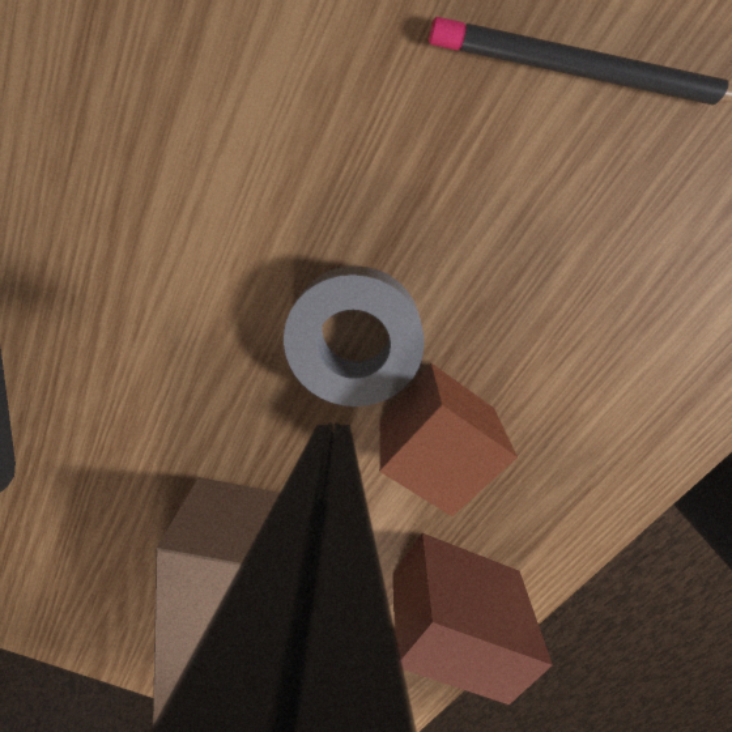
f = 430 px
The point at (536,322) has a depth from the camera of twenty centimetres.
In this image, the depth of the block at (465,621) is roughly twenty-one centimetres.
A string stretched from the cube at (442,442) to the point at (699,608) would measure one hundred eighty-four centimetres.
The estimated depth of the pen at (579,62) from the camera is fifteen centimetres.
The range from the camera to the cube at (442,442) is eighteen centimetres.
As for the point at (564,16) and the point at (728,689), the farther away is the point at (728,689).
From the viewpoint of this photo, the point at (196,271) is nineteen centimetres away.
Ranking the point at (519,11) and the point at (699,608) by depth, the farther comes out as the point at (699,608).
